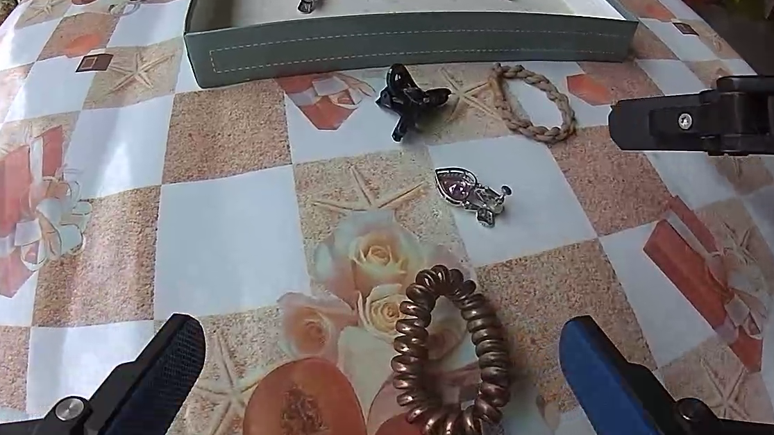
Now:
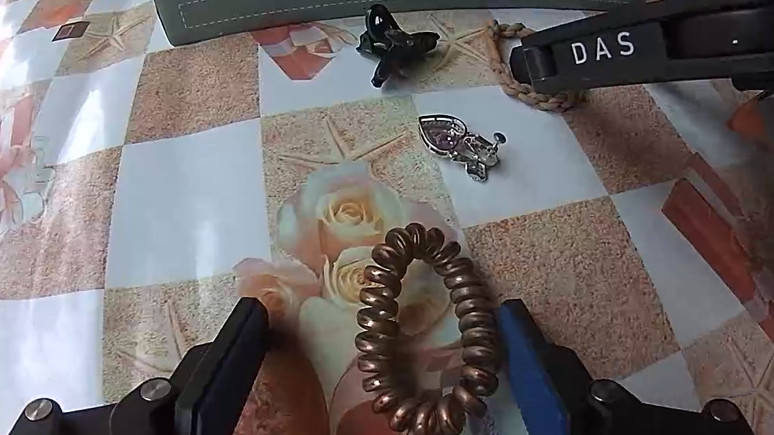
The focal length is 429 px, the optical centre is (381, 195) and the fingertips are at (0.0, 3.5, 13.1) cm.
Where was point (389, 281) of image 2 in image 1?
[421, 313]
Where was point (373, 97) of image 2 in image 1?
[393, 149]
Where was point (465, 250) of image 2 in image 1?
[478, 286]
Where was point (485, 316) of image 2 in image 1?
[497, 342]
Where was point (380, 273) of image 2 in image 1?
[414, 307]
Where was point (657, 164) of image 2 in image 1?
[641, 208]
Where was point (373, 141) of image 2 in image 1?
[395, 190]
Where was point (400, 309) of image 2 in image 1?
[428, 337]
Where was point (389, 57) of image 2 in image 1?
[407, 113]
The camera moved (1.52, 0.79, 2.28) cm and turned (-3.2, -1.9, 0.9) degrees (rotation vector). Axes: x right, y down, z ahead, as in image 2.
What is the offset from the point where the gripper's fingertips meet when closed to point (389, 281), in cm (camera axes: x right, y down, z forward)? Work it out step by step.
Same point in image 1: (421, 313)
Lens distortion: small
Corrected for the turn = (421, 313) rotated by (3.2, 1.9, -0.9) degrees = (436, 287)
Disparity in x = 436 - 389 = 47 px
Pixels from centre = 436 - 381 = 55 px
Depth = (focal length * move right - pixels from centre * move ahead) / disparity = (429 * 1.52 - 55 * 2.28) / 47 = (652.08 - 125.4) / 47 = 526.68 / 47 = 11.2 cm
Right of the camera = (x - centre x) * depth / focal length = (389 - 381) * 11.2 / 429 = 0.2 cm
Down from the camera = (y - centre y) * depth / focal length = (281 - 195) * 11.2 / 429 = 2.2 cm
From the fingertips = (right, down, depth) - fingertips = (0.2, 2.2, 11.2) - (0.0, 3.5, 13.1) = (0.2, -1.3, -1.9) cm
Would closing now pinch that exact spot? maybe
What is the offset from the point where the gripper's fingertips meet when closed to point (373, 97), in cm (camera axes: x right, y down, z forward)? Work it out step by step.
Same point in image 1: (393, 149)
Lens distortion: small
Corrected for the turn = (393, 149) rotated by (3.2, 1.9, -0.9) degrees = (406, 124)
Disparity in x = 406 - 373 = 33 px
Pixels from centre = 406 - 381 = 25 px
Depth = (focal length * move right - pixels from centre * move ahead) / disparity = (429 * 1.52 - 25 * 2.28) / 33 = (652.08 - 57) / 33 = 595.08 / 33 = 18.0 cm
Right of the camera = (x - centre x) * depth / focal length = (373 - 381) * 18.0 / 429 = -0.3 cm
Down from the camera = (y - centre y) * depth / focal length = (97 - 195) * 18.0 / 429 = -4.1 cm
From the fingertips = (right, down, depth) - fingertips = (-0.3, -4.1, 18.0) - (0.0, 3.5, 13.1) = (-0.3, -7.6, 4.9) cm
Would closing now pinch that exact spot? no
